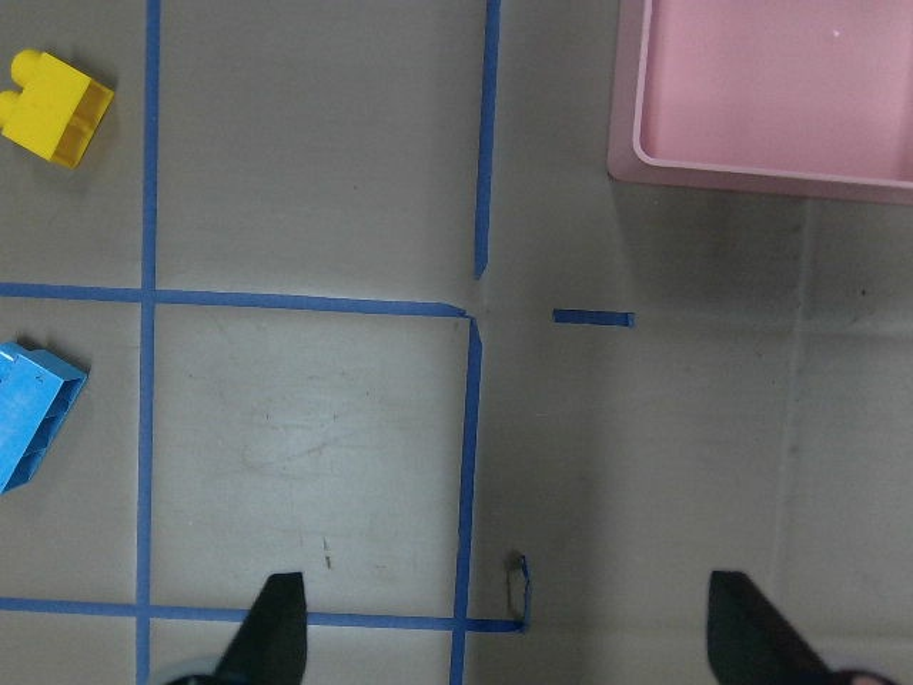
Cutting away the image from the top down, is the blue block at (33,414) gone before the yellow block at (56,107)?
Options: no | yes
no
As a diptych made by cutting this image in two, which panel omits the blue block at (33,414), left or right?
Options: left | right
right
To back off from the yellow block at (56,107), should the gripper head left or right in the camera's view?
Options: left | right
right
